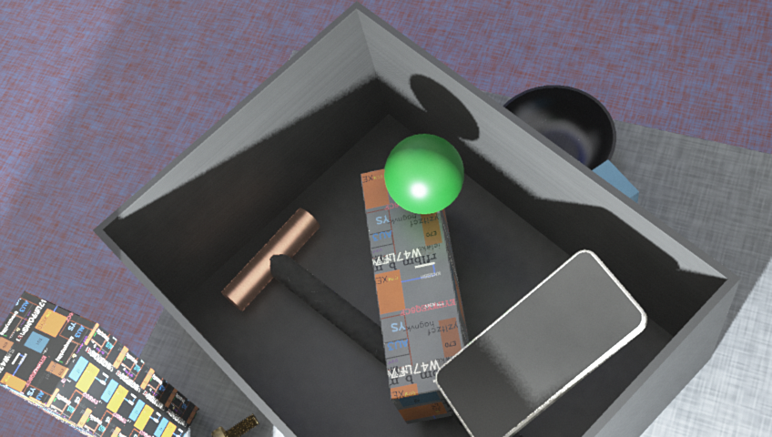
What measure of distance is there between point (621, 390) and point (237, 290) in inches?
14.01

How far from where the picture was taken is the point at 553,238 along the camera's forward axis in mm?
876

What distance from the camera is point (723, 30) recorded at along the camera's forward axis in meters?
1.785

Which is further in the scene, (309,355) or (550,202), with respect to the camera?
(309,355)

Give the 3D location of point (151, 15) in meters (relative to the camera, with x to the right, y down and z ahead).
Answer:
(-0.502, -0.436, 2.052)

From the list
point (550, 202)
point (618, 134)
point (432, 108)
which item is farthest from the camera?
point (618, 134)

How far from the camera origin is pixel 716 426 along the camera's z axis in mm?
789

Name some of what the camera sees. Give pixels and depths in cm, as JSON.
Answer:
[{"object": "box", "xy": [413, 299], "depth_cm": 78.6}, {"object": "phone", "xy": [540, 348], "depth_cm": 71.0}]

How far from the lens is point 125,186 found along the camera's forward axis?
185.7 cm

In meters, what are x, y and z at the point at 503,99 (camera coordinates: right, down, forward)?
(0.120, -0.121, 0.972)

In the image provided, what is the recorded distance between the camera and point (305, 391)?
86.2cm

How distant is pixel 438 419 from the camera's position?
0.829 m

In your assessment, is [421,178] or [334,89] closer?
[421,178]

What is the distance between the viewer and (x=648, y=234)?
2.347ft

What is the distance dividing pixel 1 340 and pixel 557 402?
0.448 metres

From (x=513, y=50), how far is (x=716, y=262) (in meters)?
1.223

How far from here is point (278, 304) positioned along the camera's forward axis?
90.6 centimetres

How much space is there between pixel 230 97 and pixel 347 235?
1.053 meters
